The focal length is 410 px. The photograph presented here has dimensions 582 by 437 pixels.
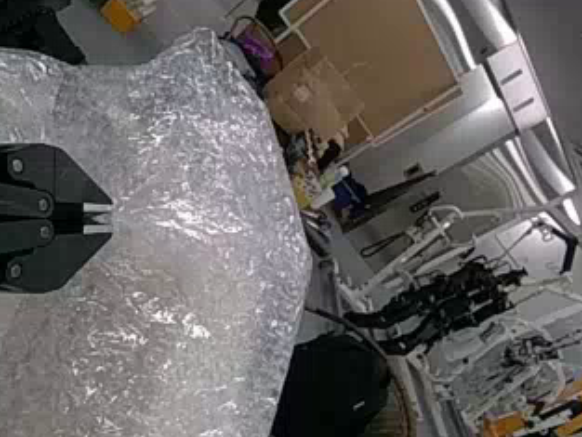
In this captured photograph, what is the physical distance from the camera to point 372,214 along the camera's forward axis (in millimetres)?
4700

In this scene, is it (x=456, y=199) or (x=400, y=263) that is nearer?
(x=400, y=263)

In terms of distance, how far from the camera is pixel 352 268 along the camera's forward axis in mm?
4272

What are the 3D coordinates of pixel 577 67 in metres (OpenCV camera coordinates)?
(2.499, -1.320, 3.604)

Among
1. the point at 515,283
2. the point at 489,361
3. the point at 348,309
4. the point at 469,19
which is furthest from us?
the point at 469,19

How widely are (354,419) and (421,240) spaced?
2520mm

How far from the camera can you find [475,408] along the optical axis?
481.7 centimetres

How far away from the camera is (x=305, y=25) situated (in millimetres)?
3123

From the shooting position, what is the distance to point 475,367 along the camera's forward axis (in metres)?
4.49

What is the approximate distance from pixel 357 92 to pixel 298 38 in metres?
0.68

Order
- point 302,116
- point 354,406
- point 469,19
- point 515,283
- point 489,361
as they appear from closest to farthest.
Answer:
point 354,406, point 302,116, point 515,283, point 489,361, point 469,19

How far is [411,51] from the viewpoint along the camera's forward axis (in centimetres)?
327.3

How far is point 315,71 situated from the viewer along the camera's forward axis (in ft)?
5.43

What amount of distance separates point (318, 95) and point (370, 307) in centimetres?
257.2

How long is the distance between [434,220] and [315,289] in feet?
3.85

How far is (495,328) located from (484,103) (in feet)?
9.77

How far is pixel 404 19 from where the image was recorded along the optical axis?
3130mm

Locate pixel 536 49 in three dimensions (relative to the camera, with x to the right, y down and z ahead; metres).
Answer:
(2.452, -1.698, 4.107)

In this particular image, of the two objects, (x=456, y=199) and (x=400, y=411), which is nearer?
(x=400, y=411)

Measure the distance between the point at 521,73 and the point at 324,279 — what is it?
2656 millimetres

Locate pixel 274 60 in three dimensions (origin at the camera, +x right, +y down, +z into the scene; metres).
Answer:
(-0.130, -1.196, 3.038)

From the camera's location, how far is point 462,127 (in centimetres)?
557.6
